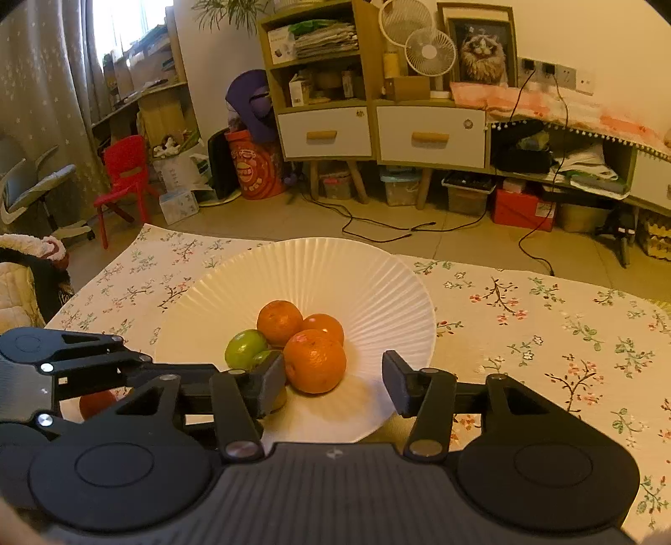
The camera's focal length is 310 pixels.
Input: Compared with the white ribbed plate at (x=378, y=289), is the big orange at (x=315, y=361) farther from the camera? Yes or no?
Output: No
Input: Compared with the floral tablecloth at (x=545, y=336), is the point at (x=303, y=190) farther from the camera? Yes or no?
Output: Yes
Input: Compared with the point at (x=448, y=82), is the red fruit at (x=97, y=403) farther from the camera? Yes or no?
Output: No
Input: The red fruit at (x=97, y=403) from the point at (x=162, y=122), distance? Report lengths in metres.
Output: 1.793m
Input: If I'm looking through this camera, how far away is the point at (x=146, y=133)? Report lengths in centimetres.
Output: 136.2cm
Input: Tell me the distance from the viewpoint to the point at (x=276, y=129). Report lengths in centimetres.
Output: 119.7cm
